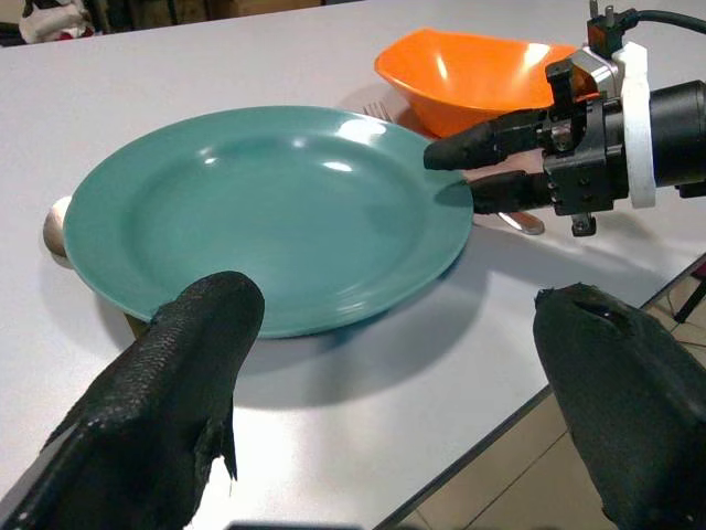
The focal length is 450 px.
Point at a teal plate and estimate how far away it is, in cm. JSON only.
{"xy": [314, 201], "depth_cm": 29.3}
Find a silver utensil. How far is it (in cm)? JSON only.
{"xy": [523, 221], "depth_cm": 29.3}
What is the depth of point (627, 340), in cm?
7.1
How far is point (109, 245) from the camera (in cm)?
22.6
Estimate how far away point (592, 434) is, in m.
0.080
